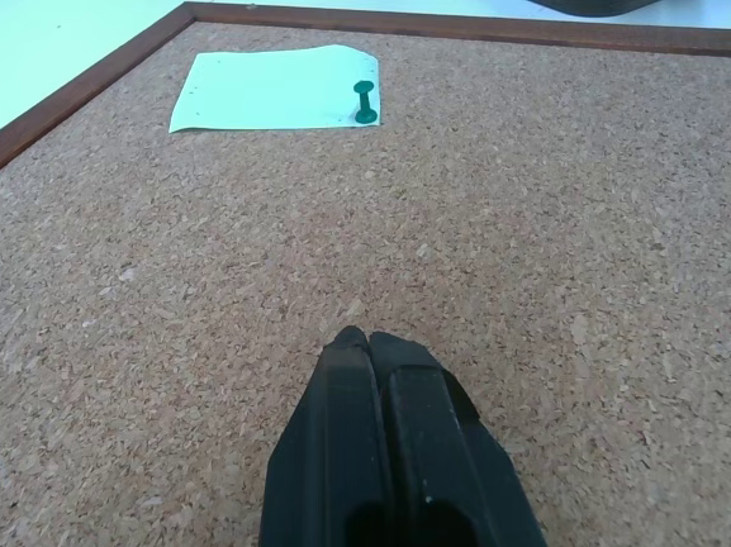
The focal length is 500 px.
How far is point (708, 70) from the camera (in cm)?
17.7
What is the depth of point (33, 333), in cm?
12.5
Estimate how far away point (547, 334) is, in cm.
11.1
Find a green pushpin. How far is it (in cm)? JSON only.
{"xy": [365, 103], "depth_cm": 17.6}
